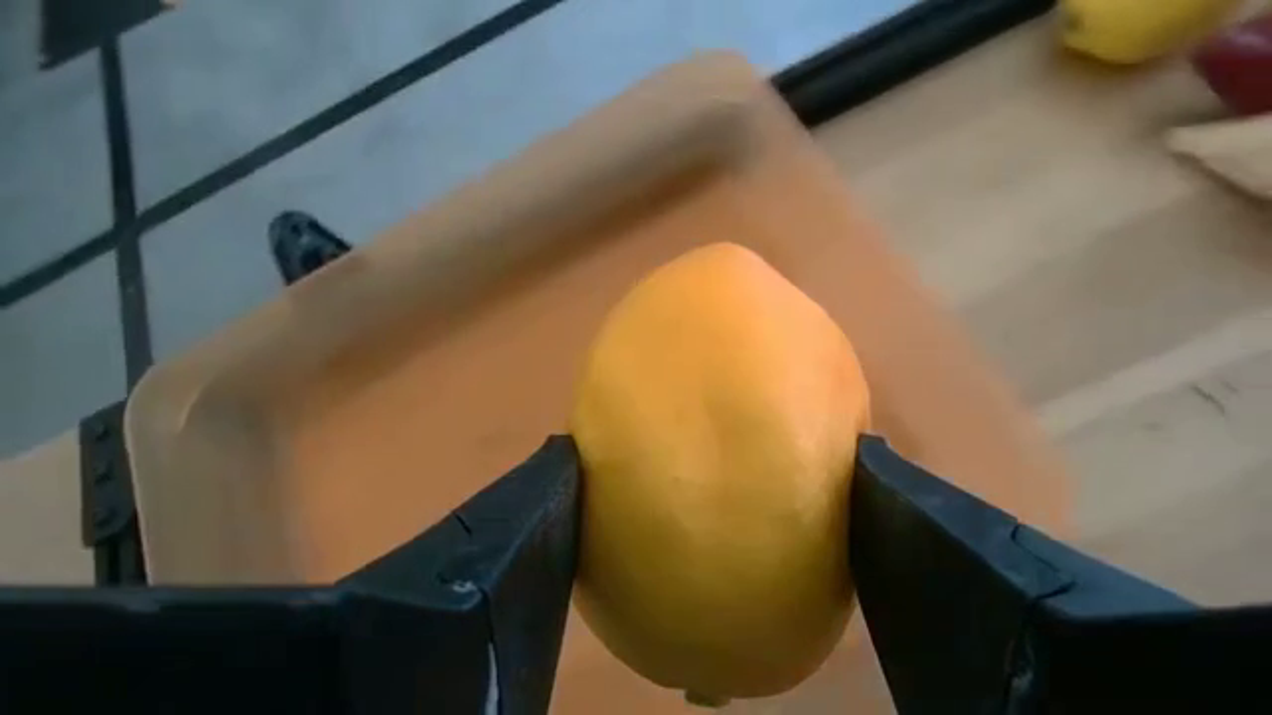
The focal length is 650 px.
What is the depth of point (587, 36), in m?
1.427
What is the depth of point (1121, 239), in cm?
23.9
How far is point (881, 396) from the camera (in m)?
0.238
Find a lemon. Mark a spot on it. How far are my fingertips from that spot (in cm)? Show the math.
Where the fingertips would meet: pixel (701, 476), depth ≈ 11.0 cm
Lemon: pixel (720, 467), depth ≈ 9.2 cm
Forward = object depth − fingertip depth = 9.2 − 11.0 = -1.8 cm
Right of the fingertips ≈ 0.1 cm
Down from the fingertips ≈ -0.4 cm
Distance = √(forward² + right² + down²) = √((-1.8)² + 0.1² + (-0.4)²) = 1.8 cm
